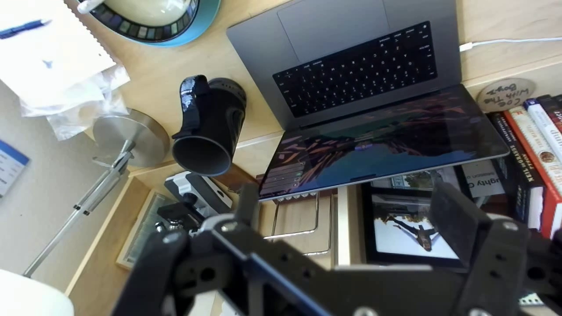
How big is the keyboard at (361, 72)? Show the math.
Physical size ≈ 27.5 cm
Opposite edges: (285, 99), (433, 48)
Size in pixels = √((433 - 285)² + (99 - 48)²) = 157 px
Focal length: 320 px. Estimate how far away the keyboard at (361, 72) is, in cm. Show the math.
Depth = focal length · physical size / size in pixels = 320 · 27.5 / 157 = 56.1 cm
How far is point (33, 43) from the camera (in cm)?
59.3
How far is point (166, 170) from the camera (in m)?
0.823
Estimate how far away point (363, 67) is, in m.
0.579
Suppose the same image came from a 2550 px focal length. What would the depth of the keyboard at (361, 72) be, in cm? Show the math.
Depth = focal length · physical size / size in pixels = 2550 · 27.5 / 157 = 446.7 cm
